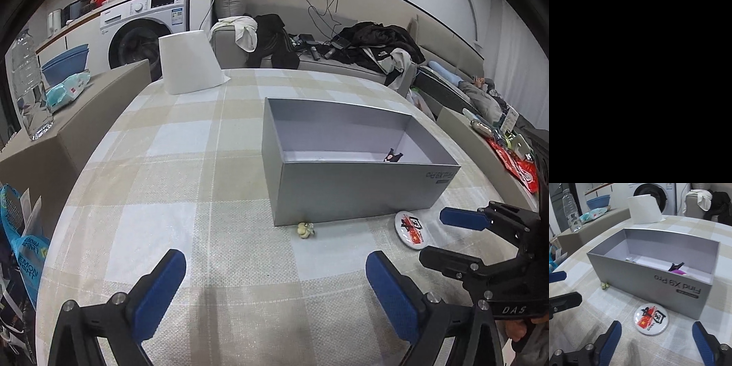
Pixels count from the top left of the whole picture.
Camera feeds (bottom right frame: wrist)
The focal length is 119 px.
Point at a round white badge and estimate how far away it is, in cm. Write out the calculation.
Position in the image: (651, 318)
Opposite edges: (633, 319), (668, 319)
Apparent span = 668 - 633 = 35 px
Physical span ≈ 4.3 cm
Depth = focal length × physical span / apparent span = 119 × 4.3 / 35 = 14.6 cm
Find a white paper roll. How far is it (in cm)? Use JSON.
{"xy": [645, 209], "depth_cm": 37.0}
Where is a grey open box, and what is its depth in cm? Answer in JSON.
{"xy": [654, 280], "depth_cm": 12.5}
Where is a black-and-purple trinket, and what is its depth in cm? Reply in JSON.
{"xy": [676, 268], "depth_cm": 15.8}
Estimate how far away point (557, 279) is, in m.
0.166
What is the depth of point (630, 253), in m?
0.250
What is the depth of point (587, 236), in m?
0.389
